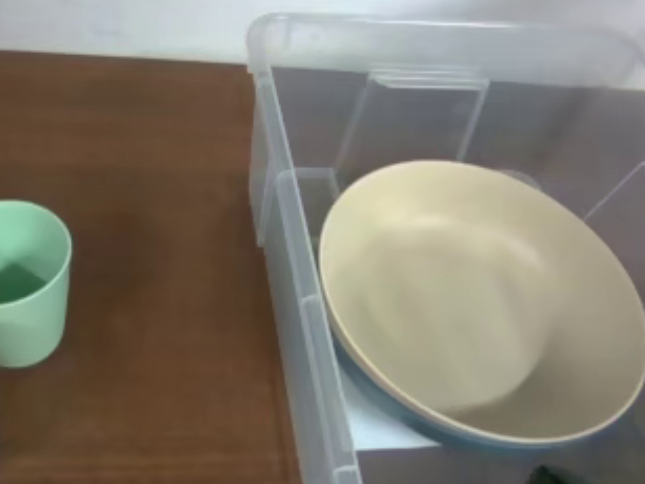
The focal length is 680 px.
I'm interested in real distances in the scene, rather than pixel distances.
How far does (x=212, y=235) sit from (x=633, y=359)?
0.923 ft

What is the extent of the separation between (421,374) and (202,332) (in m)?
0.14

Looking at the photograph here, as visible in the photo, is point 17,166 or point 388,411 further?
point 17,166

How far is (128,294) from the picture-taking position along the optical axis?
1.475ft

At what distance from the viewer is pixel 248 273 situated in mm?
483

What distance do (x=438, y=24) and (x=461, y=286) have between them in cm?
18.1

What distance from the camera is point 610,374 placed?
1.476 feet

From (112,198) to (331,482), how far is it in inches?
12.42

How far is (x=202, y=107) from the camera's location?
0.59 m

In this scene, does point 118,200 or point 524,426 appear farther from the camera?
point 118,200

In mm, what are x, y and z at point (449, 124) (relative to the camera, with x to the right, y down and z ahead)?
(94, -90, 552)

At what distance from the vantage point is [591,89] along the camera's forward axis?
54.5cm

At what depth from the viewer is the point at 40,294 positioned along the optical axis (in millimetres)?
337

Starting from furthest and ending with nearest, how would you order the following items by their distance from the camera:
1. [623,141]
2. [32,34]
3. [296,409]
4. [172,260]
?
1. [32,34]
2. [623,141]
3. [172,260]
4. [296,409]

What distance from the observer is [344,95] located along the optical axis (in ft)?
1.68

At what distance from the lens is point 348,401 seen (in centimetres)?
43.2

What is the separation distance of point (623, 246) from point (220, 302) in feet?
0.93

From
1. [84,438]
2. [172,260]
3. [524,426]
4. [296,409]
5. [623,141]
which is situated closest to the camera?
[84,438]

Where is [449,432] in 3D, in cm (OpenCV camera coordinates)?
(6.9, 10.8, 39.9)

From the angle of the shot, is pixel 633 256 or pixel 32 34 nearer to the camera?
pixel 633 256

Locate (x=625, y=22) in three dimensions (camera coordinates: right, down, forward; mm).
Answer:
(270, -200, 683)

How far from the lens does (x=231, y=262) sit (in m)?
0.49
